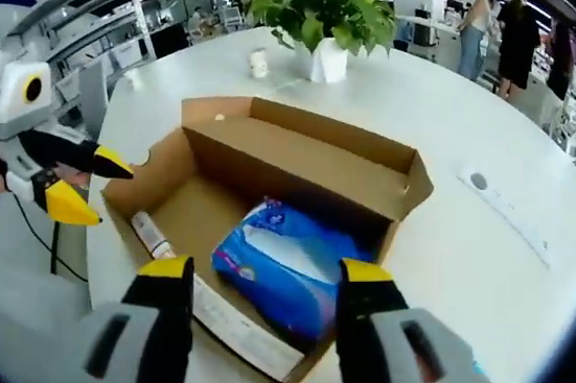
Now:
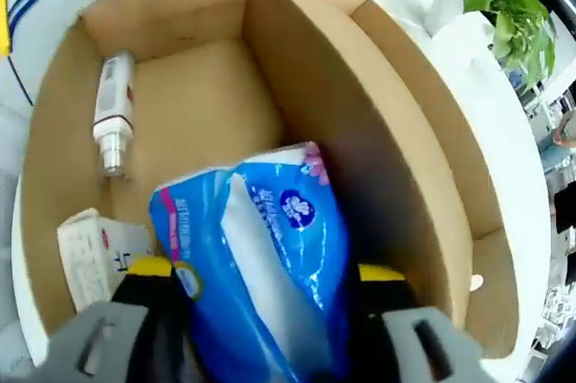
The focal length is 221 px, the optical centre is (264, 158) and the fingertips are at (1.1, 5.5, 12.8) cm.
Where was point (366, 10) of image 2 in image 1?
[257, 106]
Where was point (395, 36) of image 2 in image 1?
[282, 112]
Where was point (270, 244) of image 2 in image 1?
[274, 235]
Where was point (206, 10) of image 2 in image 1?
[173, 164]
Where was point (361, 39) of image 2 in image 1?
[263, 129]
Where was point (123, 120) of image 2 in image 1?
[167, 242]
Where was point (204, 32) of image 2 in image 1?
[178, 177]
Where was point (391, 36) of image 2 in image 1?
[280, 113]
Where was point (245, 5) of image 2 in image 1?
[192, 150]
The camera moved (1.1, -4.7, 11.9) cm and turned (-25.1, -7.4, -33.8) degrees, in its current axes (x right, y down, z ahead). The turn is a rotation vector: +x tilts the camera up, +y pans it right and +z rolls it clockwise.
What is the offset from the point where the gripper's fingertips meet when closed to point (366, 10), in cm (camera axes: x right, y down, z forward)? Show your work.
In image 1: (257, 106)
Lens distortion: too large to triangulate
Depth ≈ 20.0 cm
Right of the camera ≈ 12.2 cm
Down from the camera ≈ -17.7 cm
Offset = (right, down, depth) - fingertips = (12.2, -17.7, 20.0) - (1.1, 5.5, 12.8) = (11.1, -23.2, 7.2) cm
Between the fingers? no
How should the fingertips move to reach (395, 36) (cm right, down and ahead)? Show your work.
In image 1: (282, 112)
Lens distortion: too large to triangulate
Depth ≈ 18.1 cm
Right of the camera ≈ 14.2 cm
Down from the camera ≈ -13.3 cm
Offset = (right, down, depth) - fingertips = (14.2, -13.3, 18.1) - (1.1, 5.5, 12.8) = (13.1, -18.8, 5.3) cm
Between the fingers? no
